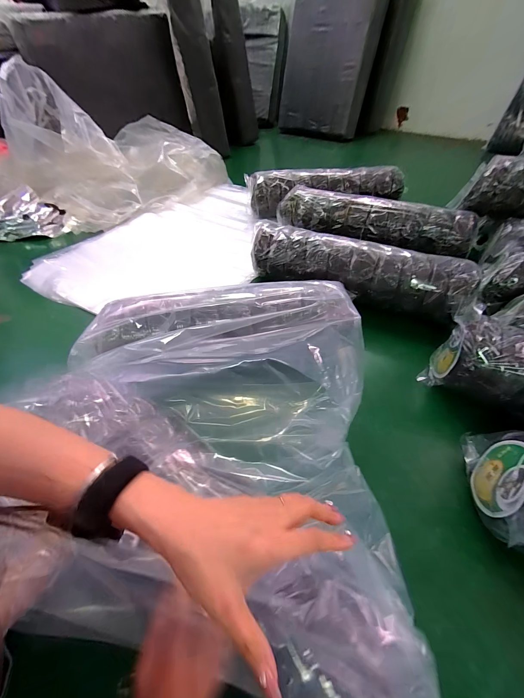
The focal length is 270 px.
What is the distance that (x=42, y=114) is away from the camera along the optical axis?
4.769 feet

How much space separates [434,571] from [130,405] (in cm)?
60.6

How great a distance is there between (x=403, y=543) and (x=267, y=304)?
0.54m

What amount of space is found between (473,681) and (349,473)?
32.1 cm

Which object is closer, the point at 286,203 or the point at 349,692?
the point at 349,692

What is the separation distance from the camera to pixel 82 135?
143.8 cm

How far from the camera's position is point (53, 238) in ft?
4.59

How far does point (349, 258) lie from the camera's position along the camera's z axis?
0.81m

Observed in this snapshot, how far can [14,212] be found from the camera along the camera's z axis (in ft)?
4.49

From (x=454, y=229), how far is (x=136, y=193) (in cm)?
150.7

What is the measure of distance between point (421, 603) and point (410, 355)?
53.2 centimetres

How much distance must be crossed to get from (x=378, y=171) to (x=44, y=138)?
1654 mm

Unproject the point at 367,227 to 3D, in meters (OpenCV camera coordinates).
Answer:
(0.400, -0.461, 1.014)

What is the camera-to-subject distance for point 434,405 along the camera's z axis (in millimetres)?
665

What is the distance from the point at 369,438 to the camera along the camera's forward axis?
612 mm

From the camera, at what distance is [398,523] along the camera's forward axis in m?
0.50

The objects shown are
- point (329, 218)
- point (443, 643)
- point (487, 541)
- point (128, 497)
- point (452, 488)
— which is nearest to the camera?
point (128, 497)

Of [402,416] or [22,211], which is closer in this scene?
[402,416]

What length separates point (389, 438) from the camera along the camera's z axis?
613 millimetres

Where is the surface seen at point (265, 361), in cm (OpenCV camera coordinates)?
(0.5, 2.1, 43.8)

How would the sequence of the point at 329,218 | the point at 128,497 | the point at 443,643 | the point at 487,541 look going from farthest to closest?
the point at 329,218, the point at 487,541, the point at 443,643, the point at 128,497

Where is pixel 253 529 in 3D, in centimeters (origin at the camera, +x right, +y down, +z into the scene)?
(-0.8, 15.7, 23.3)

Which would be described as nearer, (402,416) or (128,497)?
(128,497)
